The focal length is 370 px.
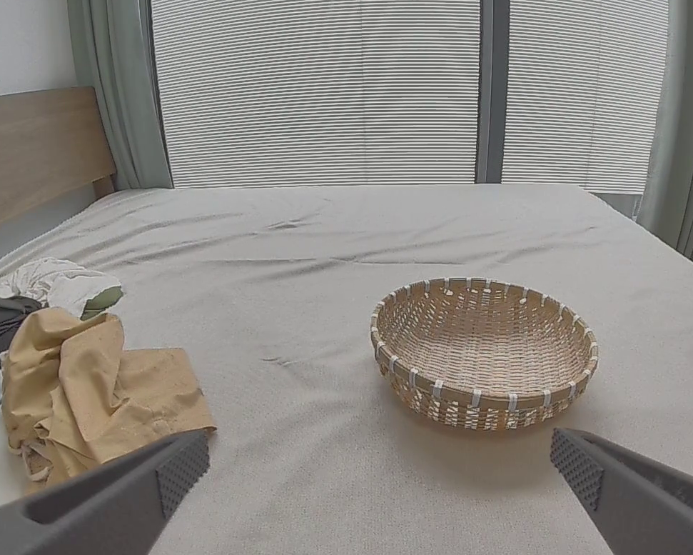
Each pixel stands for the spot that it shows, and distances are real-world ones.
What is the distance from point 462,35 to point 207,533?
1588 mm

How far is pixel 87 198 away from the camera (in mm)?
1413

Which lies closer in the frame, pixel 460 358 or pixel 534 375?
pixel 534 375

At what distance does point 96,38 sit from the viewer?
1.148 m

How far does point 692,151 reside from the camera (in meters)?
1.035

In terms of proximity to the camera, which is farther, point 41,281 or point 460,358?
point 41,281

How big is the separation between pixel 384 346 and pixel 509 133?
121.7cm

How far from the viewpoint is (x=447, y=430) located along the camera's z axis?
15.05 inches

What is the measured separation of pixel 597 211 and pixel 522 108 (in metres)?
0.494

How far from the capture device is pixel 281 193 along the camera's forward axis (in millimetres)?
1305

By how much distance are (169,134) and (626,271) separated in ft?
5.662

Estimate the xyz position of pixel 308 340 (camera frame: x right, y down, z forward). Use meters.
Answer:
(-0.057, 0.094, 0.556)

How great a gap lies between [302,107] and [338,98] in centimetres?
14.9

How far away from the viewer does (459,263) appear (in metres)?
0.746

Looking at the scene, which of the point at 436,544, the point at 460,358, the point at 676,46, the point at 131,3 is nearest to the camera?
the point at 436,544

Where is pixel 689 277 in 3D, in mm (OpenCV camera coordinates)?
(740, 14, 607)

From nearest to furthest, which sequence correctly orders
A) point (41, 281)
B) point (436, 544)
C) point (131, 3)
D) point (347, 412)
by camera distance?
point (436, 544)
point (347, 412)
point (41, 281)
point (131, 3)

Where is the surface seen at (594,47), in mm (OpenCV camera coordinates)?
(932, -862, 1058)

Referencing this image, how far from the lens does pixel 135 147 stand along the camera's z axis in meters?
1.393

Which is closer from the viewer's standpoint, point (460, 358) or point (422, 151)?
point (460, 358)

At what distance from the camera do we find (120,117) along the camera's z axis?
1.332 meters

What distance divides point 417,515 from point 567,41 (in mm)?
1532

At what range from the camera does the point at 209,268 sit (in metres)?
0.789
